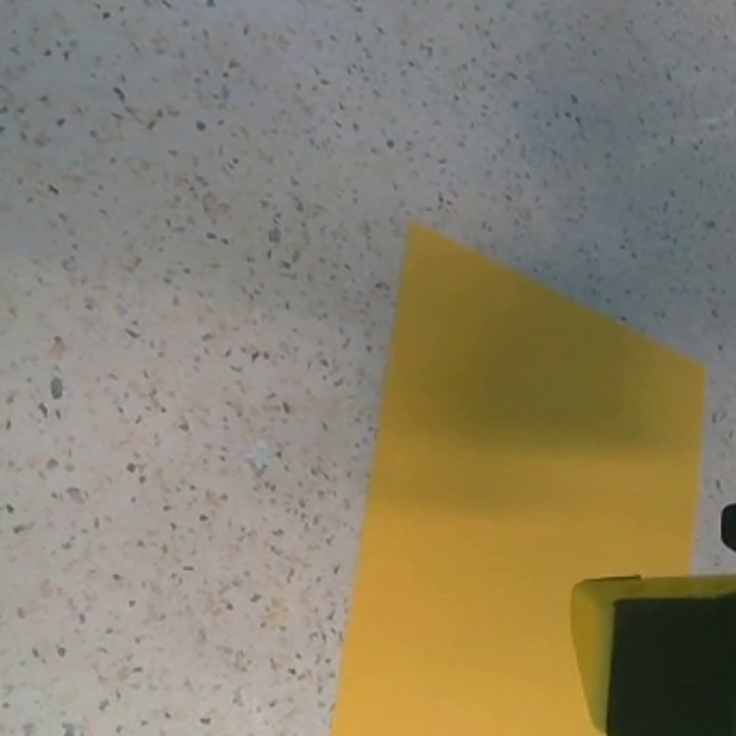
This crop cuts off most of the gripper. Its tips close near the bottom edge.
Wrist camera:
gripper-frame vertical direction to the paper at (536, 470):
down
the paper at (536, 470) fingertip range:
247 mm
